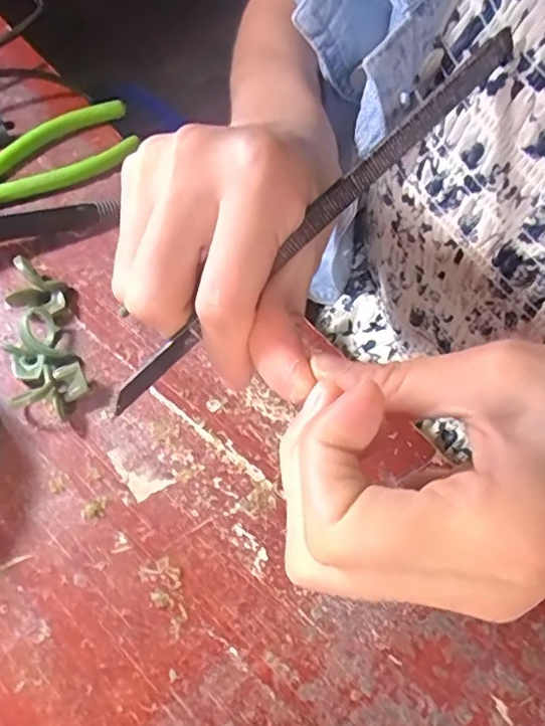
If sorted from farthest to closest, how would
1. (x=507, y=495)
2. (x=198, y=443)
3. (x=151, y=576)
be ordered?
(x=198, y=443) > (x=151, y=576) > (x=507, y=495)

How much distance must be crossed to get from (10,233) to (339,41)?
196mm

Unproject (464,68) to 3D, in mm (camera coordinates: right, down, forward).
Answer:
(56, -86, 165)

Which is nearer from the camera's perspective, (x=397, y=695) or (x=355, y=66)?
(x=397, y=695)

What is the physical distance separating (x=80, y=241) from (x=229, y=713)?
0.817 feet

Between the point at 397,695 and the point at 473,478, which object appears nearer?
the point at 473,478

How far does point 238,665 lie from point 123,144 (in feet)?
0.979

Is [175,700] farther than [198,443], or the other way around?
[198,443]

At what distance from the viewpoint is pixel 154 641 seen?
0.222 m

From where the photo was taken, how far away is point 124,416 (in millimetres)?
268

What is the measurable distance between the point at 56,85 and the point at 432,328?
30.7 cm

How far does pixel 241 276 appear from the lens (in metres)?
0.157

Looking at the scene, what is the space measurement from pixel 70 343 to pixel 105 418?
4.8 centimetres

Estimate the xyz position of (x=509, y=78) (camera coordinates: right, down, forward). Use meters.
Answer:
(0.072, -0.087, 0.171)

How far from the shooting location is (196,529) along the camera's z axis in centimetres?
24.5

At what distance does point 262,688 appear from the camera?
0.708 ft

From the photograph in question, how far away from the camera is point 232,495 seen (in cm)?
25.3

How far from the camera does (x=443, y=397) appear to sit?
0.146 m

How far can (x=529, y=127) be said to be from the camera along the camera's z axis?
0.168m

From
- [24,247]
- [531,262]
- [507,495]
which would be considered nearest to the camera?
[507,495]

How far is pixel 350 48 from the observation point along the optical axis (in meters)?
0.262

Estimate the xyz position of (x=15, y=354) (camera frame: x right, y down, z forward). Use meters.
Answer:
(-0.125, -0.004, 0.272)

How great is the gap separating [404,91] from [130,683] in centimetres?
24.0
